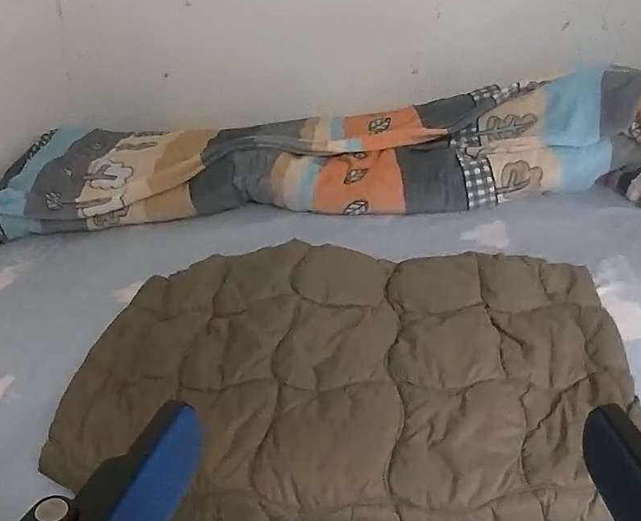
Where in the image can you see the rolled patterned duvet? (x=336, y=167)
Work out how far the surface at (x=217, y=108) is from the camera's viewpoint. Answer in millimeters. around 1433 mm
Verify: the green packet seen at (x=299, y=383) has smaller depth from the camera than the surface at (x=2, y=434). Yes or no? not found
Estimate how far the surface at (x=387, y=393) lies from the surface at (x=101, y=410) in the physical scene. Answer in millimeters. around 259 mm
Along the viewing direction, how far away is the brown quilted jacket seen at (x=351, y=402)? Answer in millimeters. around 370 mm
